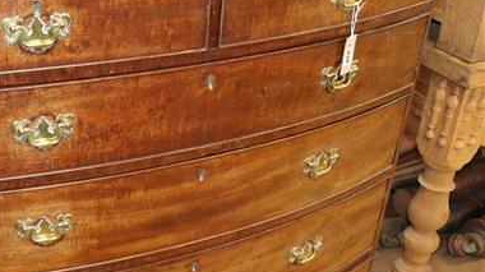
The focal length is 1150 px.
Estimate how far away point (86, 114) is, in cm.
190.5
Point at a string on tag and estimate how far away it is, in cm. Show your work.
Location: (350, 41)
Endpoints: (342, 75), (359, 3)
Apparent size = sqrt((359 - 342)^2 + (75 - 3)^2) = 74 px
Physical size: about 13.5 cm
Depth = focal length * physical size / apparent size = 1150 * 13.5 / 74 = 209.8 cm
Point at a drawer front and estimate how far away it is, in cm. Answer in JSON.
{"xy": [125, 114], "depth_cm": 193.4}
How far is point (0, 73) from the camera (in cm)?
182.2
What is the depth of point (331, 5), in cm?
202.6
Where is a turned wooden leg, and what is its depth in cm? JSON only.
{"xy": [414, 261], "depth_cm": 269.8}
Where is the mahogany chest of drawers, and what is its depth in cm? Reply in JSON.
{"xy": [118, 153], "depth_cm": 196.6}
